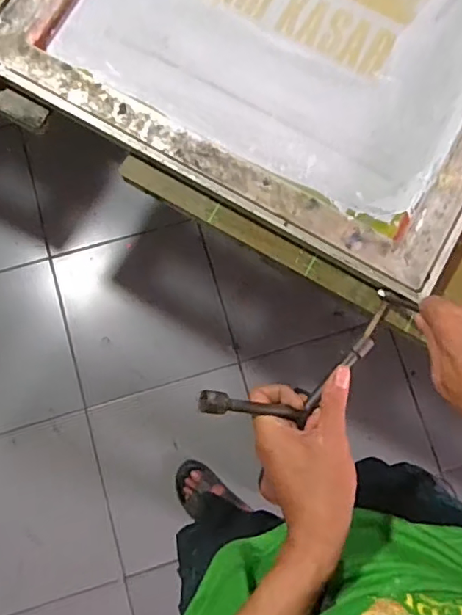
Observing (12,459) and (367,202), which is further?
(12,459)

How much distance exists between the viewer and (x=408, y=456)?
1.415 metres

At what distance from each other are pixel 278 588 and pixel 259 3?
0.521 metres

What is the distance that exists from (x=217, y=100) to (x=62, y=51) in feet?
0.530

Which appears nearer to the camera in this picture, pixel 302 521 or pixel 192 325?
pixel 302 521

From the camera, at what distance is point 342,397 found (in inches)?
18.28

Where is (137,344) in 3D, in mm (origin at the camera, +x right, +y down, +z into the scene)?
(-250, 95, 1449)

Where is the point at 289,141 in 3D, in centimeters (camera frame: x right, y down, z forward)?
(5.7, -16.2, 51.3)

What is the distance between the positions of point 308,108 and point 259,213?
0.415 ft

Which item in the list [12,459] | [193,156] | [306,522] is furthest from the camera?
[12,459]

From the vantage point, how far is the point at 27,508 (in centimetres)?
144.2

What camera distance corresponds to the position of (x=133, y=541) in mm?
1406

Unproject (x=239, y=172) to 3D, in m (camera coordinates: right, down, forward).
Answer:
(0.007, -0.124, 0.484)

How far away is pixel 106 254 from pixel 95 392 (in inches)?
15.20

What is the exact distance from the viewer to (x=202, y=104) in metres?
0.517

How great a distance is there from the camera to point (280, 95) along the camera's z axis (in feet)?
1.703

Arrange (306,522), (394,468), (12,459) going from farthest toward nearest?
(12,459) → (394,468) → (306,522)

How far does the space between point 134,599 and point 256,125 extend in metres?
1.267

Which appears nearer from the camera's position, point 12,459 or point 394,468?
point 394,468

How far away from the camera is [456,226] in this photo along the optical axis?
1.589 feet

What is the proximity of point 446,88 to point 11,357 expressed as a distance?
4.293ft

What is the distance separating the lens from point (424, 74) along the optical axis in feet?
1.703

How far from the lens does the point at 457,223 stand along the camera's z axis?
0.485 metres
